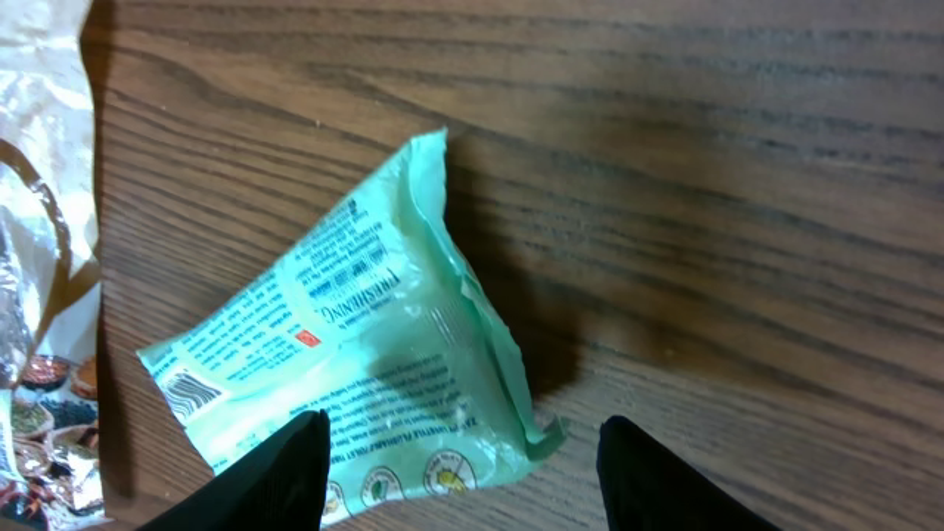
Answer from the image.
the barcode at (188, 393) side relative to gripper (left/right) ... left
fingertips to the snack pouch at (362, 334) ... 0.034 m
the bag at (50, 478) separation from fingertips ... 0.182 m
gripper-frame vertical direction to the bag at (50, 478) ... down
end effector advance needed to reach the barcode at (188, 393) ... 0.036 m
